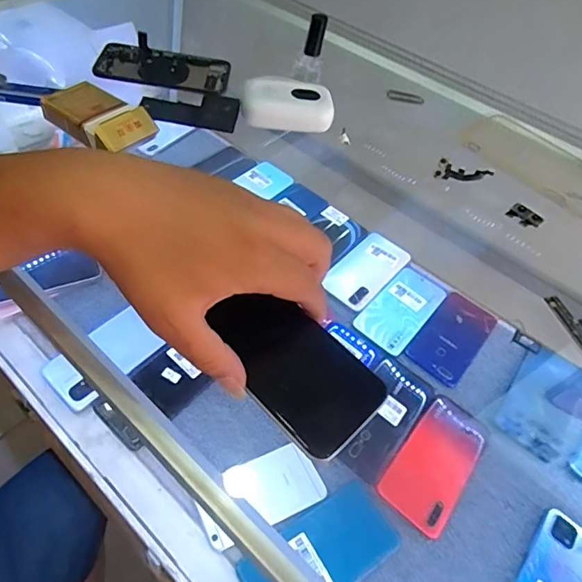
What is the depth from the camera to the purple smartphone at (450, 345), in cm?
66.6
